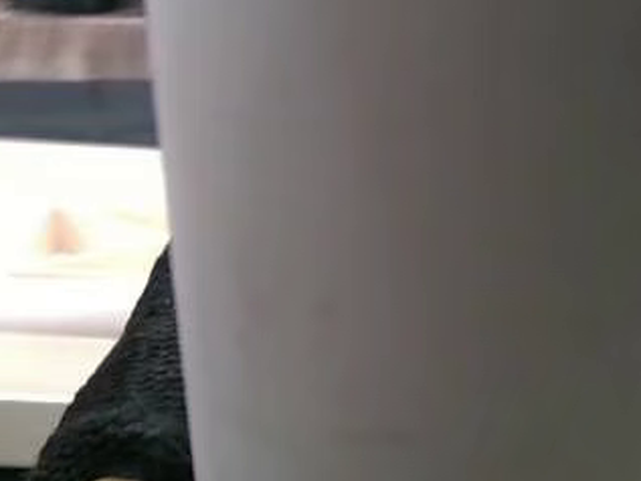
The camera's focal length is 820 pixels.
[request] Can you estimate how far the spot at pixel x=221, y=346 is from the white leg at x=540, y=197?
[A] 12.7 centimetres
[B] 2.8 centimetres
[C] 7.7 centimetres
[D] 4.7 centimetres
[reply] B
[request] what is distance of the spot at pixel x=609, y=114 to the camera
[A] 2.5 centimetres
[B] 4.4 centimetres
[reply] B
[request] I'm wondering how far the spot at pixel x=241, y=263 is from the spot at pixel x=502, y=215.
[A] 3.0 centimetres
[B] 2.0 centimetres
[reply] B
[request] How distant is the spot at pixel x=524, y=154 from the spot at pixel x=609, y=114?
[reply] 0.5 centimetres
